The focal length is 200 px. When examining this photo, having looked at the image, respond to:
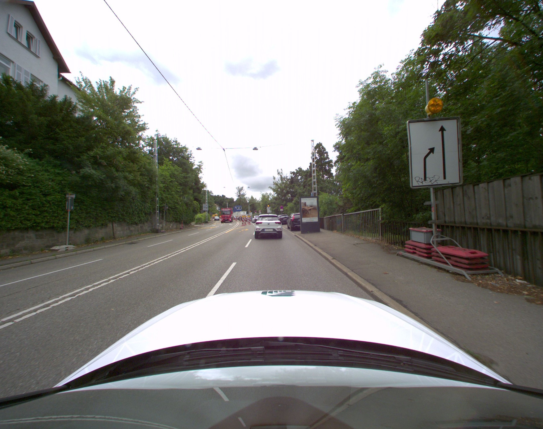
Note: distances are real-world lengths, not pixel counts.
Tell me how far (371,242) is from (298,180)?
40.2 metres

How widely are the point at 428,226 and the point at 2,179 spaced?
1596 cm

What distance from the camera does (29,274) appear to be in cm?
647

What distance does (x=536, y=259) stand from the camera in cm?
346

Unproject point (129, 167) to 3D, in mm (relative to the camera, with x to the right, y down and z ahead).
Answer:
(-11277, -3511, 15772)

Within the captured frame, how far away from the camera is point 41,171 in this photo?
10211 mm

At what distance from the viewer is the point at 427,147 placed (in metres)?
4.90

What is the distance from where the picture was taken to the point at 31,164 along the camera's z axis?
9665 mm

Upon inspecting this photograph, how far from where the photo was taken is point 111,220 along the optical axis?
1467 centimetres

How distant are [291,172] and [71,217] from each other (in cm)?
4189

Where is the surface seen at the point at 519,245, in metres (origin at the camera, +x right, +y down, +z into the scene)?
(4.47, 0.58, 3.72)

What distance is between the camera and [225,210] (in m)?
49.9

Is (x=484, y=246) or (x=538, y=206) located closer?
(x=538, y=206)

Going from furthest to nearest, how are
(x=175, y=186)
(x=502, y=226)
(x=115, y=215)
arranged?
(x=175, y=186) → (x=115, y=215) → (x=502, y=226)

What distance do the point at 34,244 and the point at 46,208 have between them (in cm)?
178

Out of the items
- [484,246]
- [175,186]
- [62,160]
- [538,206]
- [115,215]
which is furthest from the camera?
[175,186]

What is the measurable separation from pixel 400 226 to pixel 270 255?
473 centimetres

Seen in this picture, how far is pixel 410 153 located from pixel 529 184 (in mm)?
2046

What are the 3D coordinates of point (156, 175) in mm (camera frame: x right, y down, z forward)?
(-11381, -3552, 19434)

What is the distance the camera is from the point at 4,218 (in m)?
8.57

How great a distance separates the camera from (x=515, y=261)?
3787 millimetres

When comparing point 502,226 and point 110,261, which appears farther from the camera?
point 110,261

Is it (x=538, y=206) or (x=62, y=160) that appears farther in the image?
(x=62, y=160)
